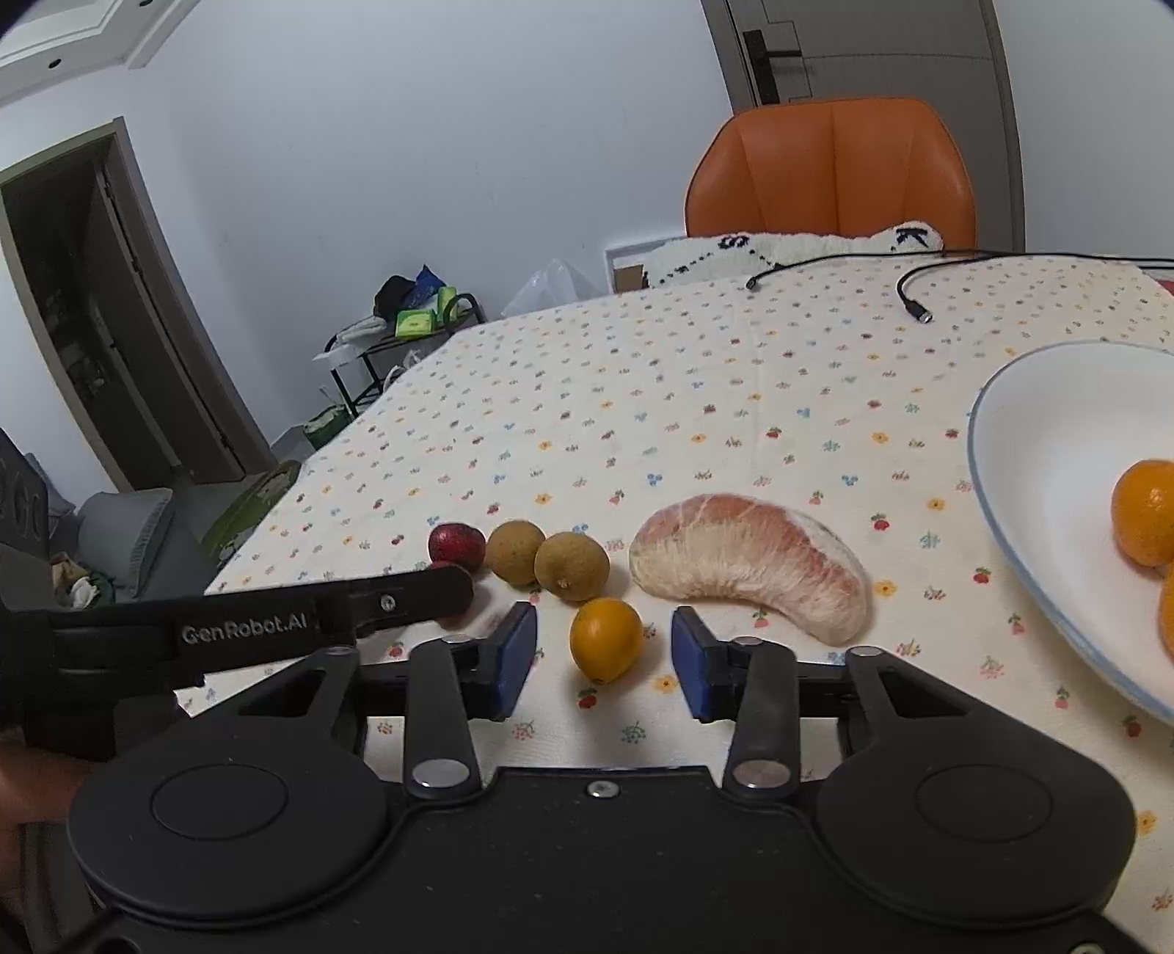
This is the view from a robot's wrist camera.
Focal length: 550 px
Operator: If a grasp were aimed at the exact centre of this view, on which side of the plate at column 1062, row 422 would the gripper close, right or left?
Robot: Left.
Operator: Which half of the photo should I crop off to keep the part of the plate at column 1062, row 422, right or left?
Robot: Left.
